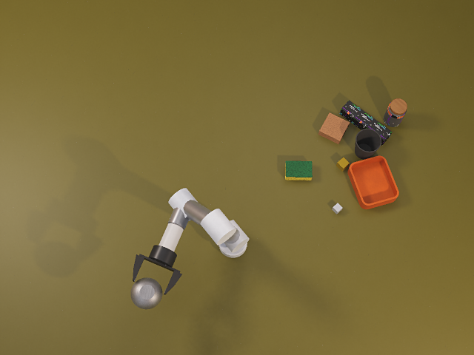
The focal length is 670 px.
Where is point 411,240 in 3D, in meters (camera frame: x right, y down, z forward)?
(0.570, 0.207, 2.201)

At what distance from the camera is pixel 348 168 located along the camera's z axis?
2291 mm

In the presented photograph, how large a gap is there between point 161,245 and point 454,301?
0.946m

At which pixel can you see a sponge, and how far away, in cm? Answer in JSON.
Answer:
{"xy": [298, 170], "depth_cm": 225.2}

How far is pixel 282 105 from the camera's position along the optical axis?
2.376 meters

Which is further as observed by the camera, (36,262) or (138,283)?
(36,262)

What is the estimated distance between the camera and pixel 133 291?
1.901 metres

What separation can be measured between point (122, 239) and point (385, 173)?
2.973 feet

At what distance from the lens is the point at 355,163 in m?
2.256

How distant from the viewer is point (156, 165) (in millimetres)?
2289

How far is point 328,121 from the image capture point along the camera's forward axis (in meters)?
2.321

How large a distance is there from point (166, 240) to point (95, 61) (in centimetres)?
83.5

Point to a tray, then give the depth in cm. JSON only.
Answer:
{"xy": [372, 182], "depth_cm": 227.1}

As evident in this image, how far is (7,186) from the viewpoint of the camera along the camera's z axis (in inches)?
88.88

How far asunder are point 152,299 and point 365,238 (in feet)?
2.422

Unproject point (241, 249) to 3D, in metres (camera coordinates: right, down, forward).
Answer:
(0.013, 0.230, 2.149)

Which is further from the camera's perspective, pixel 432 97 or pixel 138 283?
pixel 432 97

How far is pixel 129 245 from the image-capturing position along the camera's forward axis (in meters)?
2.186

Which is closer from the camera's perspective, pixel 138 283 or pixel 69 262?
pixel 138 283
